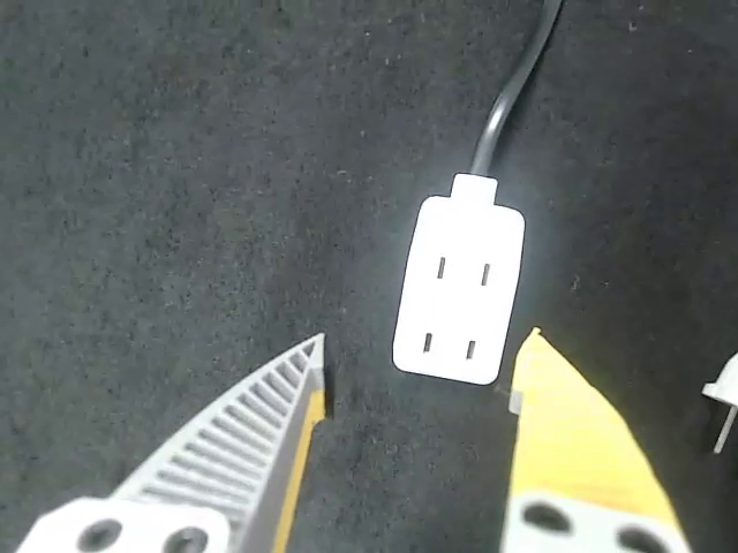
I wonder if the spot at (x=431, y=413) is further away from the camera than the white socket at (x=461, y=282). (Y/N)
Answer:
Y.
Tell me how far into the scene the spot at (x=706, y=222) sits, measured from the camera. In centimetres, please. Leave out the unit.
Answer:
15.6
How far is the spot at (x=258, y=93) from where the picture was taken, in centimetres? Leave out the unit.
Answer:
15.4
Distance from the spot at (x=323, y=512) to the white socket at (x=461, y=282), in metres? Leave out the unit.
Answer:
0.088
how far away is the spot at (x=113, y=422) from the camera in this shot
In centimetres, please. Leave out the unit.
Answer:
16.6
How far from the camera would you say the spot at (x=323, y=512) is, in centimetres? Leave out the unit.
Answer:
16.8
